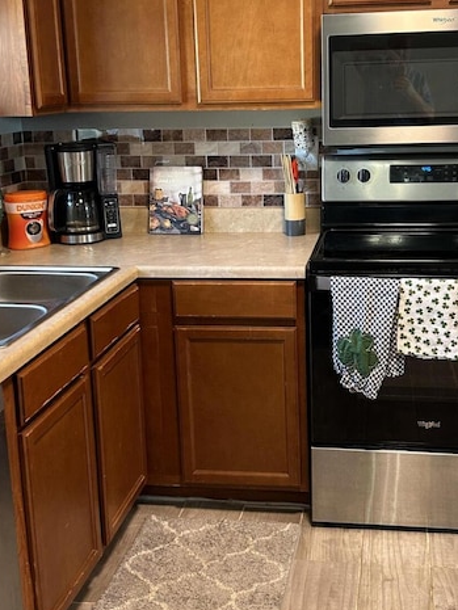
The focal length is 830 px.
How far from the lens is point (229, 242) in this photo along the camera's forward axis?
3.06m

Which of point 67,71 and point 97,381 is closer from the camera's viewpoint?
point 97,381

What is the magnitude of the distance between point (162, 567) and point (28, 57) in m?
1.69

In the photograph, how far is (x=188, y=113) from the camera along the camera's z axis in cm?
316

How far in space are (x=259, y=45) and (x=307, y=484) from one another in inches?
59.6

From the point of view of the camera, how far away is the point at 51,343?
2119 millimetres

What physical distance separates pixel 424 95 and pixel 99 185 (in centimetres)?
125

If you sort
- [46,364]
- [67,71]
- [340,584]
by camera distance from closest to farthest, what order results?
1. [46,364]
2. [340,584]
3. [67,71]

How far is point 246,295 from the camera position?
2698 millimetres

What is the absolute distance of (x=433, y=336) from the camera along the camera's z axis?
2511 mm

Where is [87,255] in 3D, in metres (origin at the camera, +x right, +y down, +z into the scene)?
(-0.49, -0.18, 2.92)

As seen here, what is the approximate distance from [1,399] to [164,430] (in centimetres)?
107

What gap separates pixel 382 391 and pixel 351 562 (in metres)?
0.54

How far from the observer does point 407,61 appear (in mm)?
2651

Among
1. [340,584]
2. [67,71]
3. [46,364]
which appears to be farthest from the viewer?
[67,71]

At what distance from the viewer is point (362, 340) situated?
2.56 metres

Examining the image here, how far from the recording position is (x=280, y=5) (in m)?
2.75

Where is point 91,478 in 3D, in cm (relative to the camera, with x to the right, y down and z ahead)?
(-39, 49, 243)

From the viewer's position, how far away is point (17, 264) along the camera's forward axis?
2783 millimetres

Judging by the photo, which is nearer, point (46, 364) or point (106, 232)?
point (46, 364)

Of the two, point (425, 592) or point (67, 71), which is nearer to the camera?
point (425, 592)

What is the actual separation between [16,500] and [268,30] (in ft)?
5.67

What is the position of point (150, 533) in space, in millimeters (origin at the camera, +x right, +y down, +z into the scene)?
(-259, 757, 2815)
